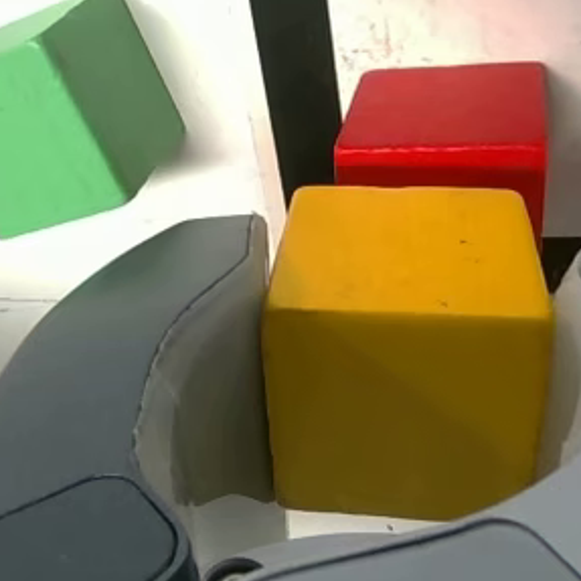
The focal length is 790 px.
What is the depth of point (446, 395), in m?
0.108
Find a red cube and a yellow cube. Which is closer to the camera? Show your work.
Red cube: at (438, 124), depth ≈ 15.8 cm
Yellow cube: at (405, 326), depth ≈ 10.5 cm
Depths: 10.5 < 15.8
Answer: yellow cube
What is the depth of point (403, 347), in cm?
10.6
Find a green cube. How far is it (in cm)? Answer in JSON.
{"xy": [51, 118], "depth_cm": 16.7}
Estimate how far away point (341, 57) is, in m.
0.185
